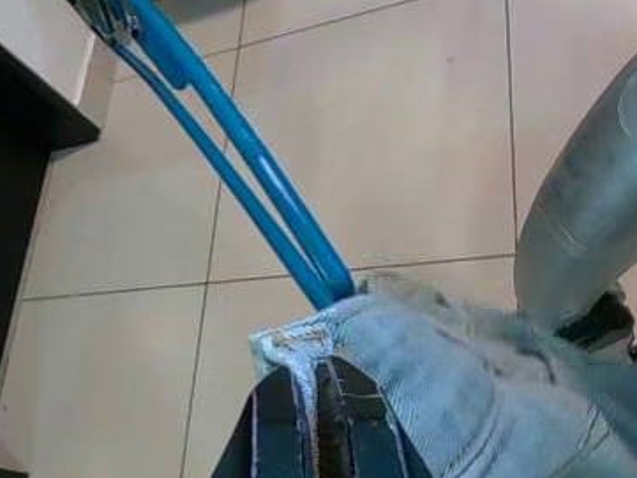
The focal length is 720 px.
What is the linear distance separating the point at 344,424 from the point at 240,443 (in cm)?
1.4

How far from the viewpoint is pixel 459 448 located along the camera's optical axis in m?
0.126

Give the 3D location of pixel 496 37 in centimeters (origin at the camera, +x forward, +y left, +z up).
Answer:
(116.0, -27.4, 31.1)

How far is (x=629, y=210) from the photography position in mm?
462

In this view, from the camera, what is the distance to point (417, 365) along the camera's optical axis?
0.127 m

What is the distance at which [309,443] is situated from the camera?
0.091m

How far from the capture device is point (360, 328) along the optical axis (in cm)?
12.9

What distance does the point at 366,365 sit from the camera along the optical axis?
125 millimetres

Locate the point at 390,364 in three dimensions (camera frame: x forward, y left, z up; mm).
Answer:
(125, -12, -22)

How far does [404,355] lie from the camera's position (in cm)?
12.7

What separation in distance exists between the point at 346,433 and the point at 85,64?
4.721 ft

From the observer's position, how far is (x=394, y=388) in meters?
0.123

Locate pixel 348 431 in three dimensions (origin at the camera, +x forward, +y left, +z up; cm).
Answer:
(9.0, -0.4, -2.4)

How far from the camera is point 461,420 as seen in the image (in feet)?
0.420

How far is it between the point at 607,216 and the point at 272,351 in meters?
0.409
